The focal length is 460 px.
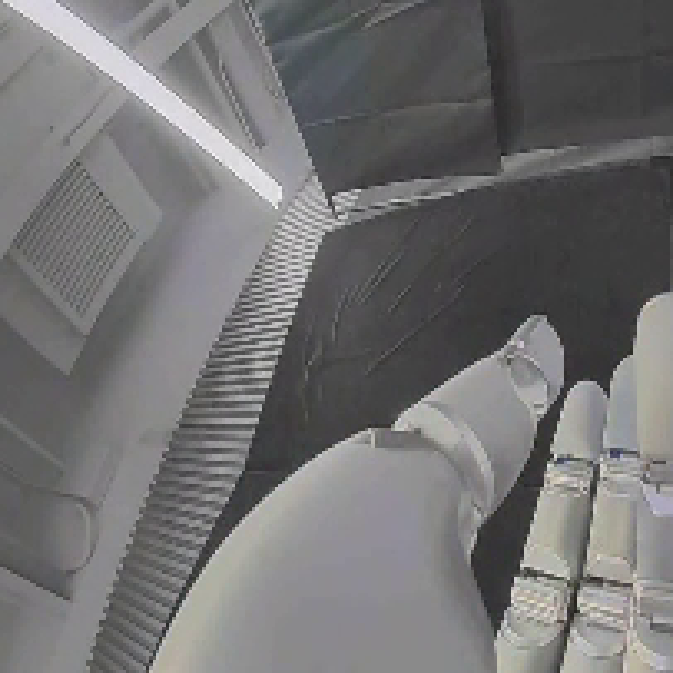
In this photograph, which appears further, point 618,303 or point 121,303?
point 121,303

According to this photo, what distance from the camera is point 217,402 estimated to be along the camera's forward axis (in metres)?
1.645

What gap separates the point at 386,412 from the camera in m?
1.029

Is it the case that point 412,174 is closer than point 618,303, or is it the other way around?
point 618,303

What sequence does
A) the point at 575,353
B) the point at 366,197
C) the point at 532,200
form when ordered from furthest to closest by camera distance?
the point at 366,197 → the point at 532,200 → the point at 575,353

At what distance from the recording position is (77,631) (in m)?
1.668

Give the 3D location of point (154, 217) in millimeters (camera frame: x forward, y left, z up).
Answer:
(2133, 862, 474)

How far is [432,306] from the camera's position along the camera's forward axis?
3.656ft

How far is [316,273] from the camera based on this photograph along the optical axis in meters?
1.528

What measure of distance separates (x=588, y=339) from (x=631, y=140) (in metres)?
0.521

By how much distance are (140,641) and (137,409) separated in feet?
2.814

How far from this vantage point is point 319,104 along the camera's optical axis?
123.7 cm

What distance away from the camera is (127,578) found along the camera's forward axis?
1550 millimetres

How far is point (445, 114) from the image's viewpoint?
3.701 ft

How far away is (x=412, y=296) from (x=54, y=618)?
191.8 centimetres

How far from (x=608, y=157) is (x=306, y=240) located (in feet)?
3.552

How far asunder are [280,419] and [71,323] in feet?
4.264

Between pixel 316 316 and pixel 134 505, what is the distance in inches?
40.91

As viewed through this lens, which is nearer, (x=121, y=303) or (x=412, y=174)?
(x=412, y=174)

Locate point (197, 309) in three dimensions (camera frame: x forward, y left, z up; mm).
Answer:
(2021, 612, 110)

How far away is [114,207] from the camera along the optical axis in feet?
6.518

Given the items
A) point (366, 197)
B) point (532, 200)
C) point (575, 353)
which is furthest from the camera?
point (366, 197)

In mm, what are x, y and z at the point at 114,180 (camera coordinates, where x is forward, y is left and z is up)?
(1975, 997, 589)
